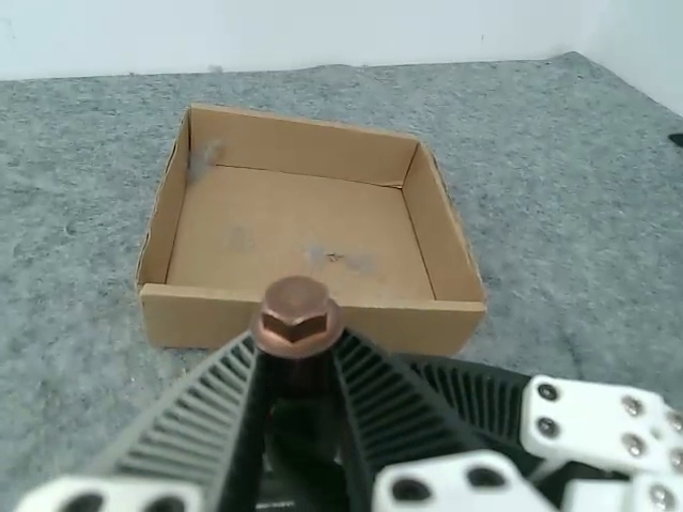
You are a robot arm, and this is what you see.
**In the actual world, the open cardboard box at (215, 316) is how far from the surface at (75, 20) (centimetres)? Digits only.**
33.4

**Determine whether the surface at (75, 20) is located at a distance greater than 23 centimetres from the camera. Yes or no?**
yes

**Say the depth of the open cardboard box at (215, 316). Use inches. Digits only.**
10.0

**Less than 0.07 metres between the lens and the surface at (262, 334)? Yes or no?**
no

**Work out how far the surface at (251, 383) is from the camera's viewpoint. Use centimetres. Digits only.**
10.0

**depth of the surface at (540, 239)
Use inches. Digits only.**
15.9

